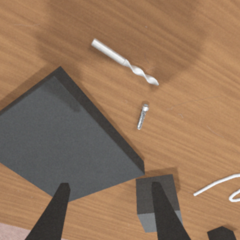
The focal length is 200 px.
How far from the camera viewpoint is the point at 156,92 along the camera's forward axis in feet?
0.618

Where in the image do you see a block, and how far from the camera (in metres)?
(146,199), 0.243 metres

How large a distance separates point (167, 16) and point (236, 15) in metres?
0.049

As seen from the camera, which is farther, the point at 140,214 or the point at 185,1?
the point at 140,214

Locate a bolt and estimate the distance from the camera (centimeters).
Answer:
[143, 115], 19.8 centimeters

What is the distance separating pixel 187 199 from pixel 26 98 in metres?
0.266

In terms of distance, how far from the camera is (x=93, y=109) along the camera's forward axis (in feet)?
0.630

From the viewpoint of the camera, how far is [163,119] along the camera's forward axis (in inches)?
8.16

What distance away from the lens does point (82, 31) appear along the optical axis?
0.515 feet

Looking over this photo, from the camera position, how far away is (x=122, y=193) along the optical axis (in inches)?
11.61

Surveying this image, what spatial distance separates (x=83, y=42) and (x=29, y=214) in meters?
0.326

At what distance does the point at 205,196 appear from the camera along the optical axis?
291 mm

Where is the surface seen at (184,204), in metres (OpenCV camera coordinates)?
(0.101, 0.132, 0.307)

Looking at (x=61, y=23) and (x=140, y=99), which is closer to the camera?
(x=61, y=23)

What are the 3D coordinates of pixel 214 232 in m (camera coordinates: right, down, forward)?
(0.168, 0.201, 0.350)

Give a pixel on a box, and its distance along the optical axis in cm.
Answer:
(59, 140), 20.1 cm

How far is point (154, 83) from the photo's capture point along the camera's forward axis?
0.584 ft

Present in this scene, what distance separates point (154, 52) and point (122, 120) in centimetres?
7.7

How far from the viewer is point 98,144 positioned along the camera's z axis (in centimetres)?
20.3
